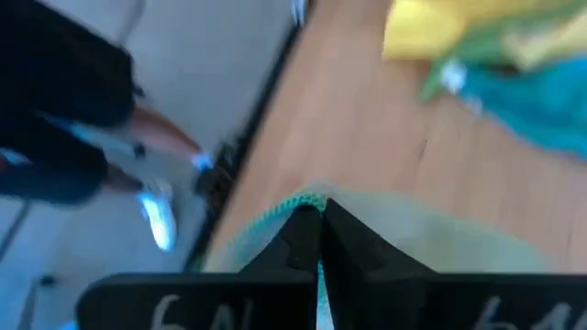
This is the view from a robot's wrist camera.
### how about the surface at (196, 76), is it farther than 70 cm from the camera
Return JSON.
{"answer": true}

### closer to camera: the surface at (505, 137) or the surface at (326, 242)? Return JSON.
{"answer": "surface at (326, 242)"}

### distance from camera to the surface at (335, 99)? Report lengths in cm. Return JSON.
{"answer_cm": 44.7}

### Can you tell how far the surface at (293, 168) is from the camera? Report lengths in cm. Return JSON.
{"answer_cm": 43.4}

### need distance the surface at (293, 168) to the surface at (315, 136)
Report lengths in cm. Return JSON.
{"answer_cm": 5.8}

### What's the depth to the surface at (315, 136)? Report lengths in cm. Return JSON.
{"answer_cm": 43.9}

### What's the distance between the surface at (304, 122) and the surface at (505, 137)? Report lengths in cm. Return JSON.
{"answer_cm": 26.2}

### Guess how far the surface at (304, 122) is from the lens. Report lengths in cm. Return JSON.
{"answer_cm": 45.2}

